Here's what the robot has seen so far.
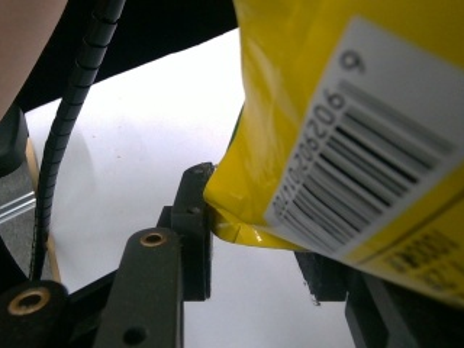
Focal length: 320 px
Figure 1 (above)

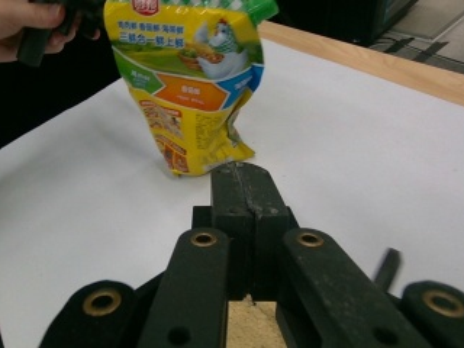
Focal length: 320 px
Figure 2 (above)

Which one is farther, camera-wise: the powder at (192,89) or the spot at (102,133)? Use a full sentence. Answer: In this photo, of the powder at (192,89) and the spot at (102,133), the more distant one is the spot at (102,133).
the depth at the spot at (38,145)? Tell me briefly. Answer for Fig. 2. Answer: The scene depth at the spot at (38,145) is 45.4 centimeters.
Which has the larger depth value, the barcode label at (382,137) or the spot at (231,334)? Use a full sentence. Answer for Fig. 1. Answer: Depth comparison of the barcode label at (382,137) and the spot at (231,334): the farther is the spot at (231,334).
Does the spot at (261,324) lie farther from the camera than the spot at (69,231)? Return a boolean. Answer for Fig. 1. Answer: false
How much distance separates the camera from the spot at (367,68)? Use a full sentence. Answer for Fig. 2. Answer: The spot at (367,68) lies at roughly 46.3 centimeters from the camera.
